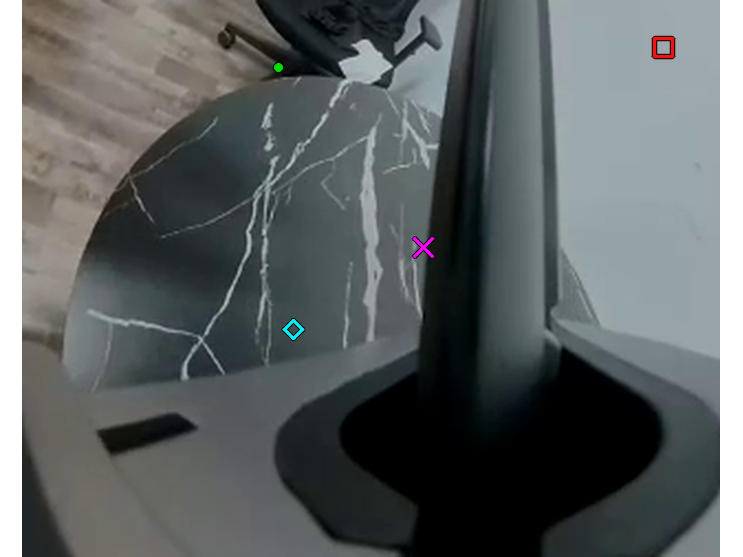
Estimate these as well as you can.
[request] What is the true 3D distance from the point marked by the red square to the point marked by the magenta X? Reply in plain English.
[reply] The Euclidean distance from the point marked by the red square to the point marked by the magenta X measures 79.2 cm.
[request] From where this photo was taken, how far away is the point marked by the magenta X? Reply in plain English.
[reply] In camera coordinates, the point marked by the magenta X has a depth of 41.9 cm.
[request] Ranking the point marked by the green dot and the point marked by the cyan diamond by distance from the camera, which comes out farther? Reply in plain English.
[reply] For the point marked by the green dot versus the point marked by the cyan diamond, the deeper object is the point marked by the green dot.
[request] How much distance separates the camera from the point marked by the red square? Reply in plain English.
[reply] The point marked by the red square lies at roughly 45.1 cm from the camera.
